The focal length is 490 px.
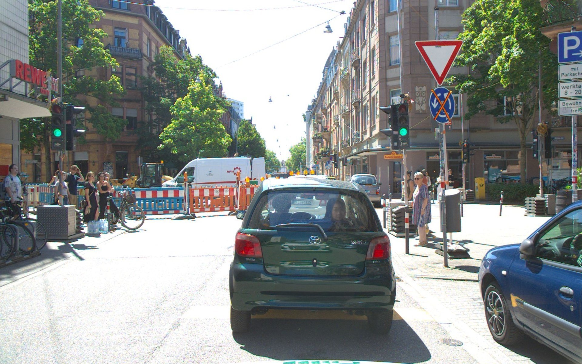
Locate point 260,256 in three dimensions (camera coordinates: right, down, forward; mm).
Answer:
(-323, 681, 4533)

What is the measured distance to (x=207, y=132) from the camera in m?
43.1

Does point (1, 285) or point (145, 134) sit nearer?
point (1, 285)

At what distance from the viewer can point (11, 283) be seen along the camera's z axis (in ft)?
24.5

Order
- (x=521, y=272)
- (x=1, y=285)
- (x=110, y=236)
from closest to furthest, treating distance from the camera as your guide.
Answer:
1. (x=521, y=272)
2. (x=1, y=285)
3. (x=110, y=236)

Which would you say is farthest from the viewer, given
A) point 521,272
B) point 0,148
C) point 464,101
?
point 464,101

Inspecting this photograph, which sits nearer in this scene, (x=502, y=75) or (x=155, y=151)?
(x=502, y=75)

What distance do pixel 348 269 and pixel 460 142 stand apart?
1008 inches

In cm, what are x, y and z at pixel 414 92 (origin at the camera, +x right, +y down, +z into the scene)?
(799, -559, 3298)

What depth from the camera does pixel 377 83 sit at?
34833 mm

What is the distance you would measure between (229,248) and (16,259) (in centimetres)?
404

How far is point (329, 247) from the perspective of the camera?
443 cm

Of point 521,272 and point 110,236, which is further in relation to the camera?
point 110,236

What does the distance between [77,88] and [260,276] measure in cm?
3918

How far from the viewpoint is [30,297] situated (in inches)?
257

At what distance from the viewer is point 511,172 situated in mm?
36917

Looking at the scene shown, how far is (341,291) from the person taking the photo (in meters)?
4.31

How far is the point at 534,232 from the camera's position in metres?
4.35

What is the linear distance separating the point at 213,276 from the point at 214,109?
38.8 m

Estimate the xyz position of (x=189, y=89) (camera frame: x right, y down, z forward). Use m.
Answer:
(-8.51, -6.87, 39.38)

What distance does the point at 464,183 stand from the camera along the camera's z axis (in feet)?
110

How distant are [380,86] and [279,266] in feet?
103

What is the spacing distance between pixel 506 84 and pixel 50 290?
15776 mm
